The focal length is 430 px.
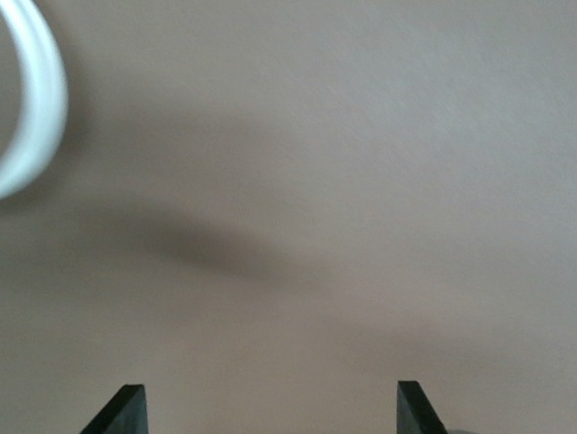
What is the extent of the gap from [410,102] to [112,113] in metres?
0.188

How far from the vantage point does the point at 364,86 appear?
27.1 cm

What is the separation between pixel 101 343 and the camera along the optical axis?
31.1 cm

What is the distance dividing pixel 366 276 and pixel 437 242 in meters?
0.056

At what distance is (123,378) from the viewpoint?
321 mm

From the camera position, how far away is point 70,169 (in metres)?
0.274

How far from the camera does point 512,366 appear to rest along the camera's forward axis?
339 mm

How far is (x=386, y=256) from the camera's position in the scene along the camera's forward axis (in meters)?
0.305

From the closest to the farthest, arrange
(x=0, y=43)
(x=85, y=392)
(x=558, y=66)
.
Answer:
(x=0, y=43) → (x=558, y=66) → (x=85, y=392)

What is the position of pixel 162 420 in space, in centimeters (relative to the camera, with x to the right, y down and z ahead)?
(-10.0, 16.2, 33.4)

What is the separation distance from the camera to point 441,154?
286 millimetres

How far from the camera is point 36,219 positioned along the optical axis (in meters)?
0.282

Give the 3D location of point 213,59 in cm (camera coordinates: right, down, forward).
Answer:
(-4.5, -9.5, 26.1)

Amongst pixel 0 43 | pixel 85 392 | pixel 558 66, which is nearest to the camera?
pixel 0 43

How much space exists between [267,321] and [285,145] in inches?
5.10

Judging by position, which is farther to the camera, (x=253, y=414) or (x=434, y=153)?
(x=253, y=414)

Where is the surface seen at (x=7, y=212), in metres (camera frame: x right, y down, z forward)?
(-0.183, -0.003, 0.280)

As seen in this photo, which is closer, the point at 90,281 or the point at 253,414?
the point at 90,281

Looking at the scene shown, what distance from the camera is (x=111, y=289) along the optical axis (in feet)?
0.982

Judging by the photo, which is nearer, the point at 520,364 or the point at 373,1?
the point at 373,1

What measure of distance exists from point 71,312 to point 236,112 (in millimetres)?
183

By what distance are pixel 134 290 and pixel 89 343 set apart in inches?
2.20

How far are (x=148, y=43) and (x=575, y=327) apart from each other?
1.236 ft
